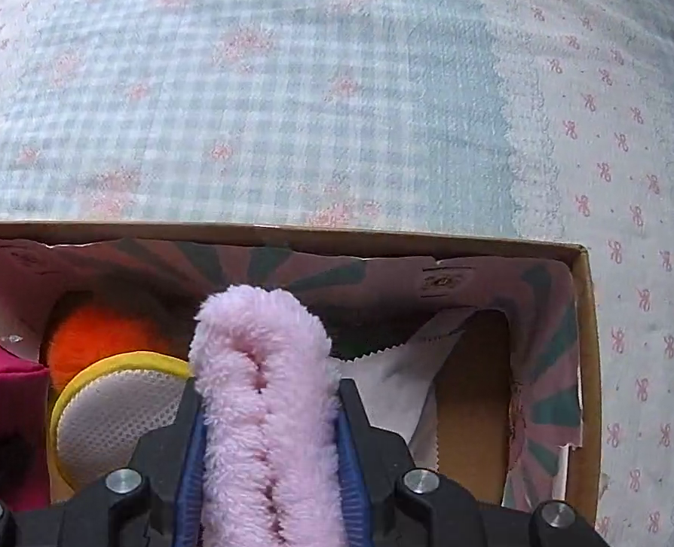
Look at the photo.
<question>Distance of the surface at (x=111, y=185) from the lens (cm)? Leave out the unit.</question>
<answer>30.5</answer>
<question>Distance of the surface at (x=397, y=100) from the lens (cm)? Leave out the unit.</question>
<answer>31.7</answer>
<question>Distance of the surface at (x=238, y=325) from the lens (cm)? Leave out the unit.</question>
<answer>10.9</answer>
